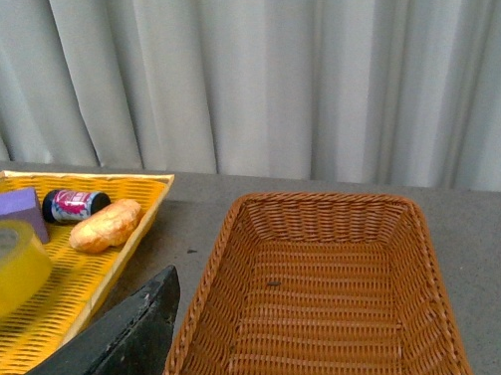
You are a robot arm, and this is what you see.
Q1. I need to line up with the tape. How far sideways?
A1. 304 mm left

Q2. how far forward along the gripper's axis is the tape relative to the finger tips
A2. 235 mm

